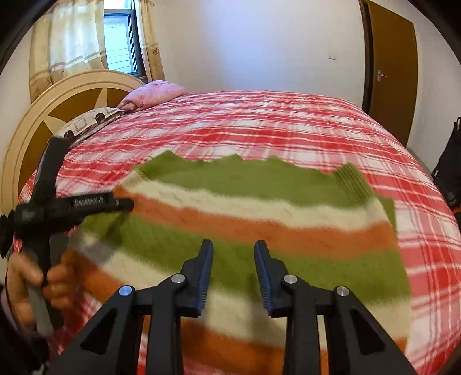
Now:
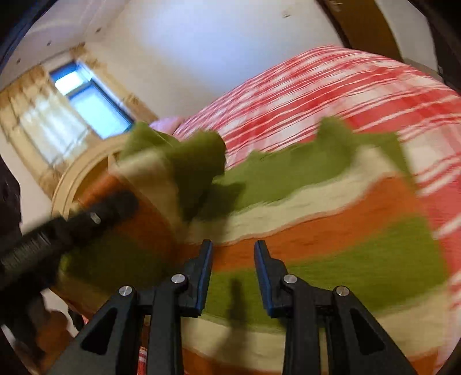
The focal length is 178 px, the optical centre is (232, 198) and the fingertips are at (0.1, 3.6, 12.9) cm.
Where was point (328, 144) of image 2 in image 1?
[345, 183]
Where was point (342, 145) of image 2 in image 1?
[358, 189]
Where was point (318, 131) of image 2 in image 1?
[335, 170]
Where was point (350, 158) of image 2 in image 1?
[362, 201]
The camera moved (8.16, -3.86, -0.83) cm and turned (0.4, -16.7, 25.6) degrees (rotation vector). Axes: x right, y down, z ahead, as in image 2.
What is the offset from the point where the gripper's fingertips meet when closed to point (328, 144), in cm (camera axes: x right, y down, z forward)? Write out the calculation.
Match in image 1: (345, 183)
Lens distortion: too large to triangulate
Depth ≈ 16.5 cm
Right of the camera ≈ 10.4 cm
Down from the camera ≈ -5.8 cm
From the fingertips = (right, down, depth) − fingertips = (10.4, -5.8, 16.5) − (0.1, 3.6, 12.9) = (10.3, -9.4, 3.6) cm
Would the fingertips close on that exact spot? no
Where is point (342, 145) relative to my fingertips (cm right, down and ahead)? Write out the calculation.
Match in image 1: (358, 189)
Lens distortion: too large to triangulate
Depth ≈ 14.1 cm
Right of the camera ≈ 10.5 cm
Down from the camera ≈ -5.0 cm
From the fingertips = (right, down, depth) − fingertips = (10.5, -5.0, 14.1) − (0.1, 3.6, 12.9) = (10.4, -8.6, 1.2) cm
Would the fingertips close on that exact spot? no
